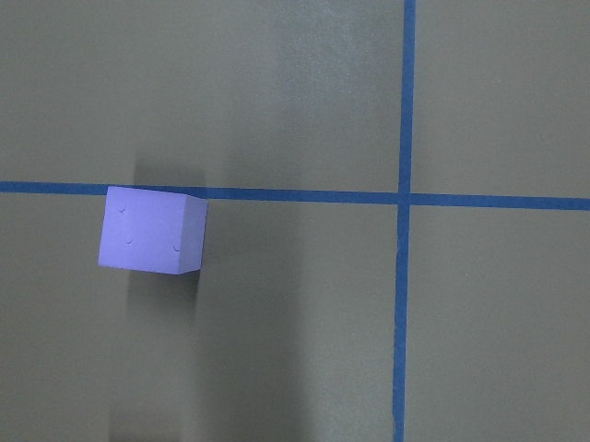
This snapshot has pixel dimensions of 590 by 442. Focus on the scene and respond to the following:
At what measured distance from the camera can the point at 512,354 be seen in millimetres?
355

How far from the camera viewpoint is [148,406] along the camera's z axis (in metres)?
0.37

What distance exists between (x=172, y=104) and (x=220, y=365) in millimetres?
234

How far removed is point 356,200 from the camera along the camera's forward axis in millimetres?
368

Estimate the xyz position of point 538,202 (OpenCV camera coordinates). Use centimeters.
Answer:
(20.7, -1.5, 36.1)

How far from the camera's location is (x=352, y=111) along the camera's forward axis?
14.66 inches

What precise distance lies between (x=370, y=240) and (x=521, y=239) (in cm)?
12.7

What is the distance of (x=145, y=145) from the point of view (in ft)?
1.25

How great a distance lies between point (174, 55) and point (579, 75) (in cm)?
35.5

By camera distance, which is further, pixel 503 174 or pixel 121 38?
pixel 121 38

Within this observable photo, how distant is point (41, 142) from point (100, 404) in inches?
9.47

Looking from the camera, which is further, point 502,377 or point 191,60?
point 191,60

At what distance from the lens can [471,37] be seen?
14.59 inches

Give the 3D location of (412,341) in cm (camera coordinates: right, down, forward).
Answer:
(9.9, 10.3, 36.0)

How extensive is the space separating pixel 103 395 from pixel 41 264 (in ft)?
0.42

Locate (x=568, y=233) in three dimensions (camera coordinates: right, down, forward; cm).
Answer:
(23.1, 1.2, 35.8)

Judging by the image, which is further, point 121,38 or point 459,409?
point 121,38

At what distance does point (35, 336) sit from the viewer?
1.233 ft

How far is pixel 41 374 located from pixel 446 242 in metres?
0.37

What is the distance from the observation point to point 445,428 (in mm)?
355

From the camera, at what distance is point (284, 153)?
1.226ft
